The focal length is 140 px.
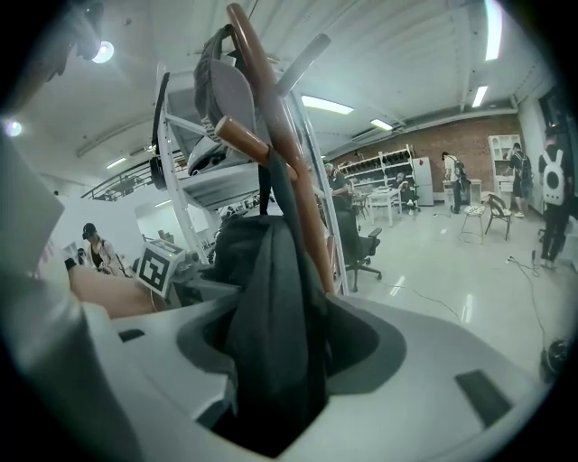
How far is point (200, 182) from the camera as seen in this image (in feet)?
1.345

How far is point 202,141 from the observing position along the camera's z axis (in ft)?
1.407

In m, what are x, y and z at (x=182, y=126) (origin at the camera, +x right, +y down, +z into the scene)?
(-0.344, -0.337, 0.319)

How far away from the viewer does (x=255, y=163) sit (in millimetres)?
491

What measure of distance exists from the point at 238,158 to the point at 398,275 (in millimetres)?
2086

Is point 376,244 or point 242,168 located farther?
point 376,244

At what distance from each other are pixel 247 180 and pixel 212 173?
258 millimetres

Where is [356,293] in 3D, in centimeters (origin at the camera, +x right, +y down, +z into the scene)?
(82.8, 77.9, 144.6)

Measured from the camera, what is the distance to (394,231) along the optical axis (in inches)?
96.45

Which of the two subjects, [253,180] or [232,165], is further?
[253,180]

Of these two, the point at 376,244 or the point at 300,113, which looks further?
the point at 376,244

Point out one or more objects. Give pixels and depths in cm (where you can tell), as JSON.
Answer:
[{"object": "brown wooden coat rack", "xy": [279, 134], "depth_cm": 13.4}, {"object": "bag", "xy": [270, 315]}]

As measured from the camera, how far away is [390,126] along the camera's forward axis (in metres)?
2.599

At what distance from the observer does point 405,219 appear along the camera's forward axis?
2756 mm

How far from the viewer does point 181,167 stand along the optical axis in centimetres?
360.1

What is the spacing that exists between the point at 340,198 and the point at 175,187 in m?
1.297

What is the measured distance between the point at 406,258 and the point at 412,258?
0.270 feet

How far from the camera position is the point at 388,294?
4.092 ft
